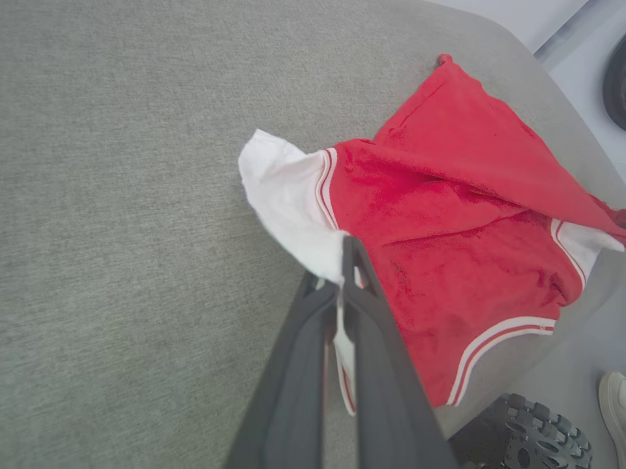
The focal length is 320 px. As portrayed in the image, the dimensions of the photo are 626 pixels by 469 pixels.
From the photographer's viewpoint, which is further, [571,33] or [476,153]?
[571,33]

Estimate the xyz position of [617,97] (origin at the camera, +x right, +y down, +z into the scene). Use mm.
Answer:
(976, -443, 867)

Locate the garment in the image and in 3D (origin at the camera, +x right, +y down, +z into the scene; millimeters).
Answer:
[458,228], at (118, -5, 248)

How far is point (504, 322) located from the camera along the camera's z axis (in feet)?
0.81

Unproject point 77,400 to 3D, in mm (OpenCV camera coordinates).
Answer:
(-104, 74, 151)

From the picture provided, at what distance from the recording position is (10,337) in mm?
150

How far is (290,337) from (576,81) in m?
1.34

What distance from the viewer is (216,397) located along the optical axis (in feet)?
0.56

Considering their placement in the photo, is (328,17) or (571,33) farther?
(571,33)

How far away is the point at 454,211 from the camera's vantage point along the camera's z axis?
248mm

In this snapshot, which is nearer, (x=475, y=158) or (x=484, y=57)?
(x=475, y=158)

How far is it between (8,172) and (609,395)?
1167 mm

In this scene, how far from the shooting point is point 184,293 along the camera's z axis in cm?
17.9

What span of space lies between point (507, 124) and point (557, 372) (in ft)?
2.58

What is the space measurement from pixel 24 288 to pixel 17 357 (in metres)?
0.03

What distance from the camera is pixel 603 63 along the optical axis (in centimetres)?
85.1

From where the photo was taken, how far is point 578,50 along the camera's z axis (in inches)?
34.05

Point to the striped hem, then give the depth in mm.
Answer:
(501, 328), 243 mm

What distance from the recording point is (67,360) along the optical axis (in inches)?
6.07
